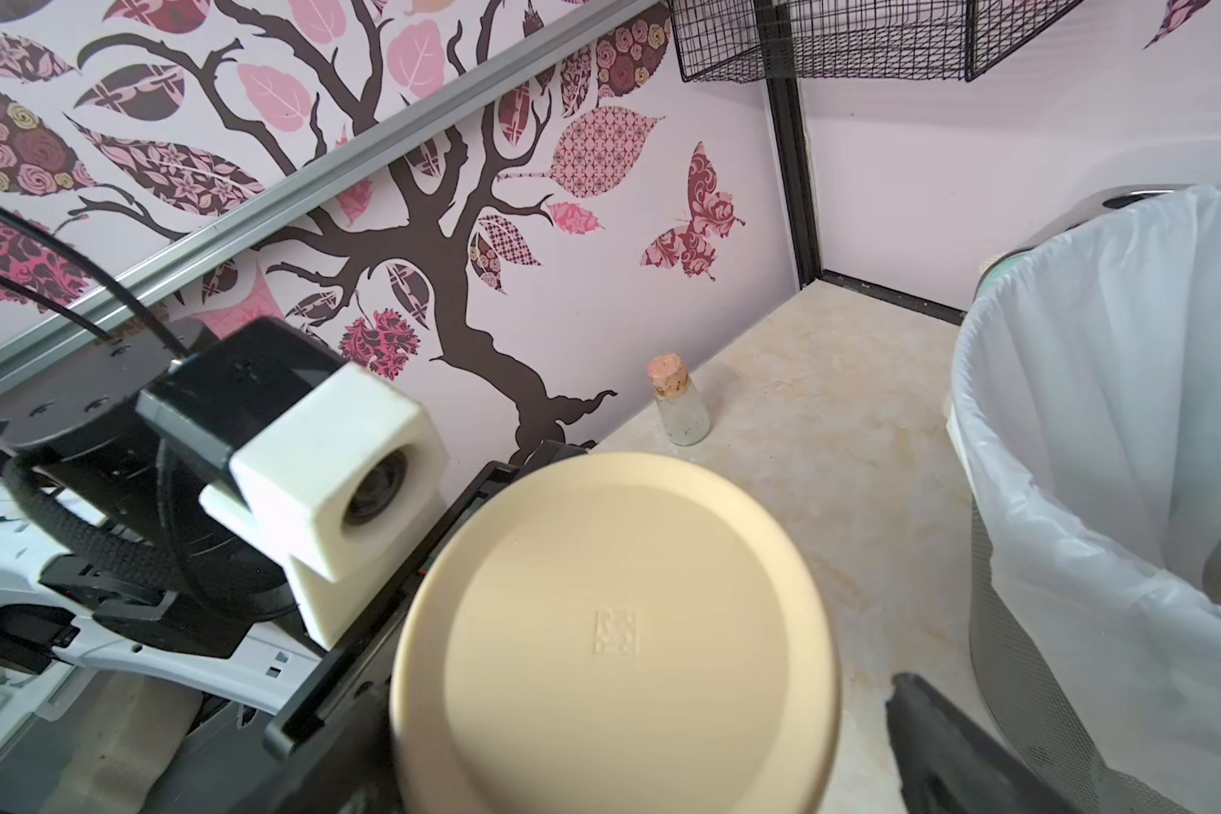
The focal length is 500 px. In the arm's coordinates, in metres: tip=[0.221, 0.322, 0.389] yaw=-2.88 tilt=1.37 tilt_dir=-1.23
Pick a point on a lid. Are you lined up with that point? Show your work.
Lid: at (614, 652)
Going straight down, the gripper lands at: (649, 710)
Offset right in the image ~ -0.003 m
Offset up in the image ~ 0.006 m
Image right, in the arm's axes = (cos(yaw), sin(yaw)) = (cos(-2.88), sin(-2.88)) = (-0.966, -0.259)
Image up, in the arm's axes = (-sin(yaw), cos(yaw)) = (0.259, -0.966)
Move = offset right * image right + offset up * image up = -0.003 * (-0.966, -0.259) + 0.006 * (0.259, -0.966) = (0.004, -0.005) m
Goal = tip + move = (0.221, 0.322) + (0.004, -0.005) = (0.225, 0.317) m
Distance to move = sqrt(0.004**2 + (-0.005)**2) = 0.006 m
Lined up (within 0.02 m)? 0.006 < 0.02, so yes
